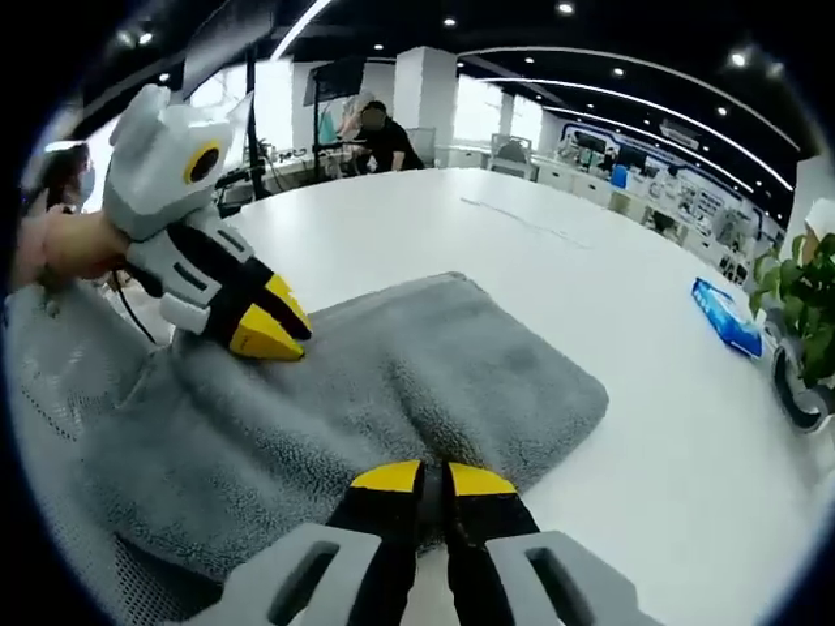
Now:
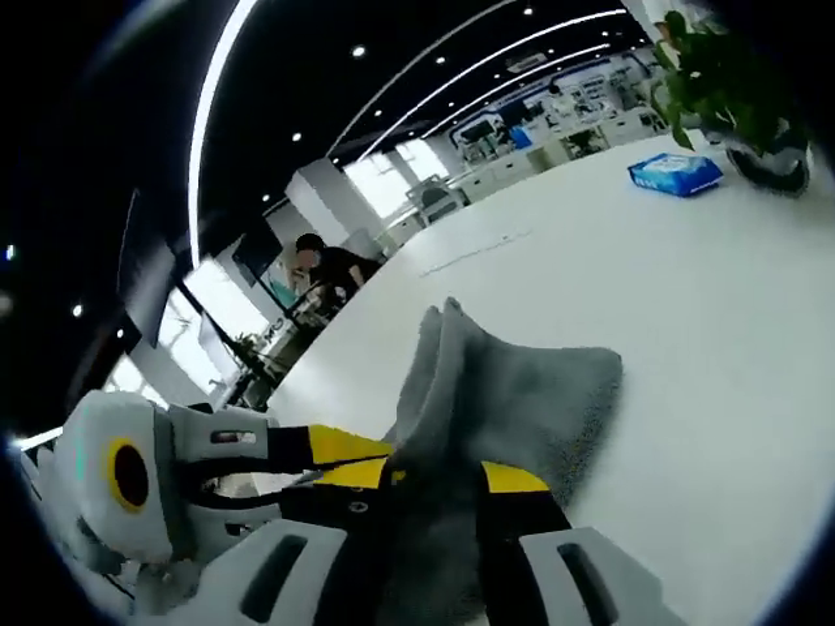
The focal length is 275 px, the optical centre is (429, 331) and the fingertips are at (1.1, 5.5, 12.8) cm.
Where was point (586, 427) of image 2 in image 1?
[555, 443]
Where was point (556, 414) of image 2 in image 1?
[530, 410]
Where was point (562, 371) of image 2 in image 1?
[555, 376]
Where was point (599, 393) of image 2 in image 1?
[581, 422]
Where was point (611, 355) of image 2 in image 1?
[604, 395]
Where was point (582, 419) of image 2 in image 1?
[556, 433]
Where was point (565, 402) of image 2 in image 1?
[544, 406]
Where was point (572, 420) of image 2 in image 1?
[542, 425]
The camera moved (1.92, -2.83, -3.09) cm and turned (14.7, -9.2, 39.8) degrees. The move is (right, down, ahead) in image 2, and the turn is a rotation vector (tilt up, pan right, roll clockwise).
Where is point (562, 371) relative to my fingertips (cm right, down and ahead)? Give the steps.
Match in image 1: (555, 376)
Lens distortion: small
Corrected for the turn = (555, 376) rotated by (-14.7, 9.2, -39.8) degrees = (640, 332)
Shift in x = 640 - 562 = 78 px
Pixels from centre = 640 - 429 = 211 px
Depth = (focal length × move right - pixels from centre × move ahead) / shift = (275 × 1.92 - 211 × (-3.09)) / 78 = (528 - (-651.99)) / 78 = 1179.99 / 78 = 15.1 cm
Right of the camera ≈ 8.1 cm
Down from the camera ≈ 2.4 cm
From the fingertips = (right, down, depth) - fingertips = (8.1, 2.4, 15.1) - (1.1, 5.5, 12.8) = (7.0, -3.1, 2.3) cm
Between the fingers? no
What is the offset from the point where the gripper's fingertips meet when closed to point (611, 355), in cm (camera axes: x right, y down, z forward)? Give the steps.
Match in image 1: (604, 395)
Lens distortion: large, but it mostly cancels out here
Corrected for the turn = (604, 395) rotated by (-14.7, 9.2, -39.8) degrees = (705, 311)
Shift in x = 705 - 611 = 94 px
Pixels from centre = 705 - 429 = 276 px
Depth = (focal length × move right - pixels from centre × move ahead) / shift = (275 × 1.92 - 276 × (-3.09)) / 94 = (528 - (-852.84)) / 94 = 1380.84 / 94 = 14.7 cm
Right of the camera ≈ 11.6 cm
Down from the camera ≈ 1.5 cm
From the fingertips = (right, down, depth) - fingertips = (11.6, 1.5, 14.7) - (1.1, 5.5, 12.8) = (10.5, -4.0, 1.9) cm
Between the fingers? no
